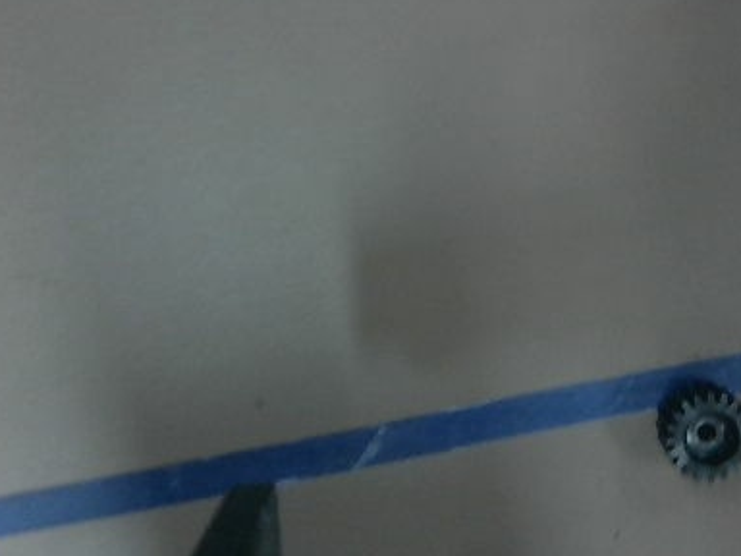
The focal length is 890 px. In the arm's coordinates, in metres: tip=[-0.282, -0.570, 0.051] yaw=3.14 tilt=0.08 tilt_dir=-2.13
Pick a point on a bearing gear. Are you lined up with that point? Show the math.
Bearing gear: pixel (705, 425)
Where the gripper would land: (518, 402)
Error right in the image ≈ 0.045 m
Error up in the image ≈ -0.007 m
Image right, in the arm's axes = (cos(yaw), sin(yaw)) = (cos(3.14), sin(3.14)) = (-1.000, 0.002)
Image up, in the arm's axes = (-sin(yaw), cos(yaw)) = (-0.002, -1.000)
Move = error right · image right + error up · image up = 0.045 · (-1.000, 0.002) + (-0.007) · (-0.002, -1.000) = (-0.045, 0.007) m
Goal = tip + move = (-0.282, -0.570) + (-0.045, 0.007) = (-0.327, -0.563) m
Distance to move = √((-0.045)² + 0.007²) = 0.046 m
Lined up (within 0.02 m)? 0.046 ≥ 0.02, so no
